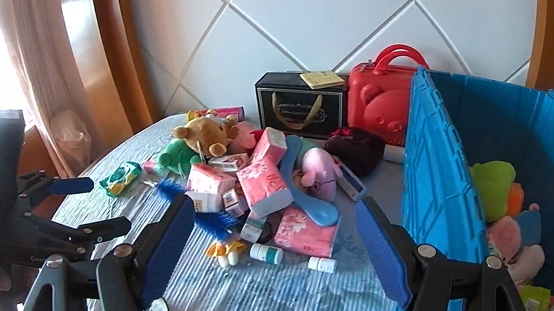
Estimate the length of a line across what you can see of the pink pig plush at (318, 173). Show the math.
Real size ~ 8.2 cm
Edge pixels: (301, 167), (335, 179)
Size in the image = sqrt((335 - 301)**2 + (179 - 167)**2) = 36 px
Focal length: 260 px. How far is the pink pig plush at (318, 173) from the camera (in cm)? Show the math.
Depth = focal length * real size / size in the image = 260 * 8.2 / 36 = 59.2 cm
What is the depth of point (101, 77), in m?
0.974
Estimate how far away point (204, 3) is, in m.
0.820
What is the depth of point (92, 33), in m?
0.850
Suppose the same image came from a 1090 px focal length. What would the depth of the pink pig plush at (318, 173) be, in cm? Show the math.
Depth = focal length * real size / size in the image = 1090 * 8.2 / 36 = 248.3 cm
